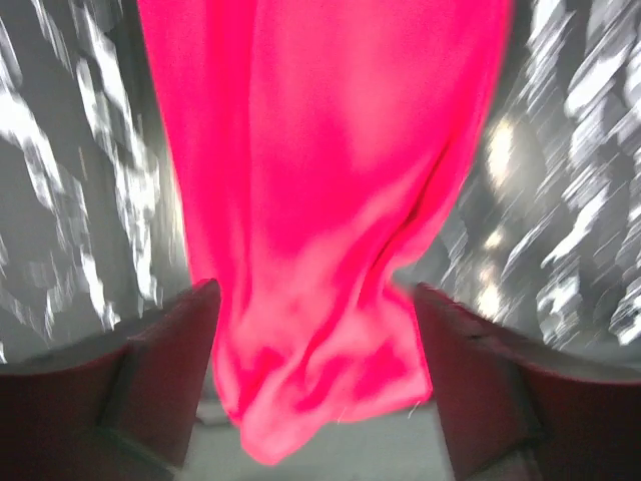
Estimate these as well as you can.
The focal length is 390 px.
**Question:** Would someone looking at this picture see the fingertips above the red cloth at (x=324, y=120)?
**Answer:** no

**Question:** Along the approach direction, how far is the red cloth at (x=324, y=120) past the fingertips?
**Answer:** ~12.5 cm

